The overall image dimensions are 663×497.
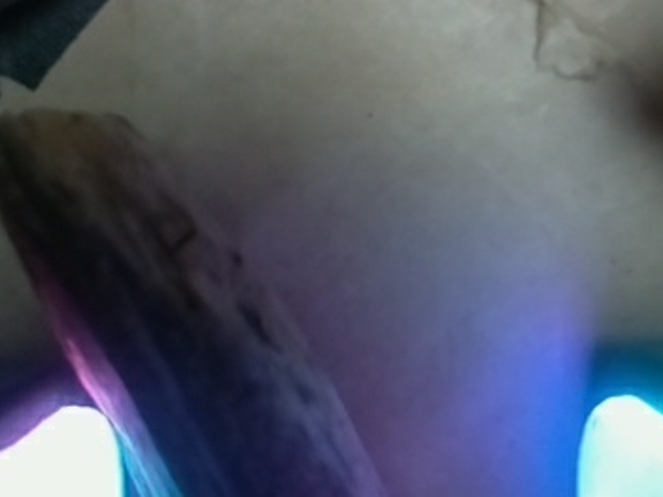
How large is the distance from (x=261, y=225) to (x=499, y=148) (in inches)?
0.91

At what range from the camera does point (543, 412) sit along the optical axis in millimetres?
63

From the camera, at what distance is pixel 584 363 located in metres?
0.062

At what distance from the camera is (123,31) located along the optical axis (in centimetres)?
5.4

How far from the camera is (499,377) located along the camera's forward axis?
62mm

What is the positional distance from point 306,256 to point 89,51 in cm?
2.7

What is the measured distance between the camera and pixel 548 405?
63 mm

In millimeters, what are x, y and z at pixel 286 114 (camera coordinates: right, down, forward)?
(-4, -12, 56)

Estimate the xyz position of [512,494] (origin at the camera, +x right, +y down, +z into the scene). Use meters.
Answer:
(0.018, 0.025, 0.065)

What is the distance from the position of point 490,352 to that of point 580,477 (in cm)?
1.7

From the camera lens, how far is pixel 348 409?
6.3 cm

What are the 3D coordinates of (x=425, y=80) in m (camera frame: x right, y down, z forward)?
(0.009, -0.015, 0.055)

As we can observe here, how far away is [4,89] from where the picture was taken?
0.180 feet

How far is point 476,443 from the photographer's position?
64mm

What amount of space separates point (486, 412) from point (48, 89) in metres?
0.052

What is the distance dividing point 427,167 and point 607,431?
31mm

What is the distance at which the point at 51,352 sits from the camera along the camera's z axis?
0.062 m
